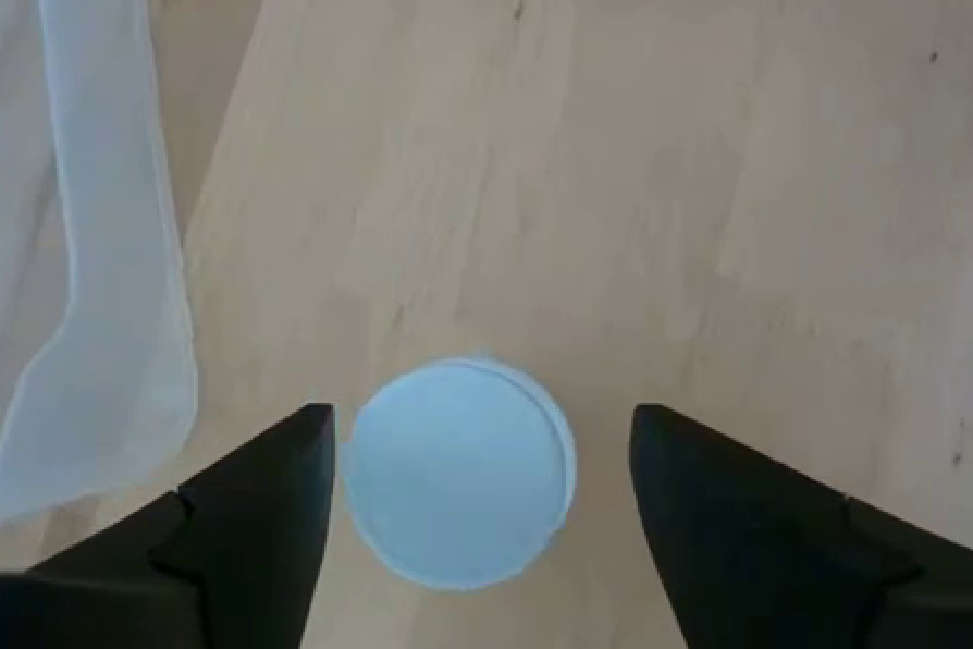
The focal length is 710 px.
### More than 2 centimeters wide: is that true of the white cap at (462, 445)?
yes

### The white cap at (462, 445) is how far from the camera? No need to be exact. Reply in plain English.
It's roughly 12 centimeters from the lens.

